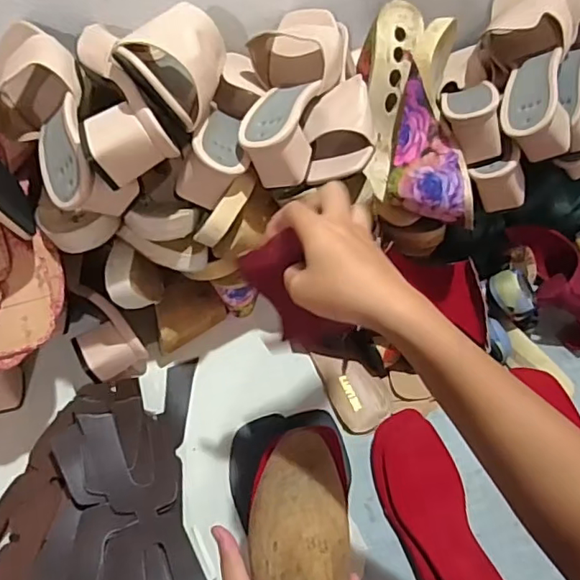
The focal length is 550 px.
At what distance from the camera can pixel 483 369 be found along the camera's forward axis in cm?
32.7

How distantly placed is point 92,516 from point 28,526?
68mm

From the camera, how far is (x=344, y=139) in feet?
1.852

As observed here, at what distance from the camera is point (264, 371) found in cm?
65.9

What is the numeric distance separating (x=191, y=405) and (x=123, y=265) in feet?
0.597

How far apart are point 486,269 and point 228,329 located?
1.132ft

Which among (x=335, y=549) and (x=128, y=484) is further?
(x=128, y=484)

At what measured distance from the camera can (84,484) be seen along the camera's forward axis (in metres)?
0.527

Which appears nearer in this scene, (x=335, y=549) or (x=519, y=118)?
(x=335, y=549)

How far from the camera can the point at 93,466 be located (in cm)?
53.6

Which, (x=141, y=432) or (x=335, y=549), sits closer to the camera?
(x=335, y=549)

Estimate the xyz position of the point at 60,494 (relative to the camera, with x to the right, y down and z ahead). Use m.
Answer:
(-0.216, 0.195, 0.536)

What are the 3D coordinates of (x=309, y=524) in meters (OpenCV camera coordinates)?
(0.016, 0.178, 0.417)

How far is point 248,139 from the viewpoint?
1.693 feet

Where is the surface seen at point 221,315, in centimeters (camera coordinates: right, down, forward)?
(-8.2, 3.4, 68.9)

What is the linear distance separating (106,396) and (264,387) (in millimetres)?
173

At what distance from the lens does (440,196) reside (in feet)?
1.873

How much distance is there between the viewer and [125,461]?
21.68 inches

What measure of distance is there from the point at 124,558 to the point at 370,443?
272mm

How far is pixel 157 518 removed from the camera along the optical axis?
0.543 meters

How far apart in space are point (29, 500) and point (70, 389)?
141mm
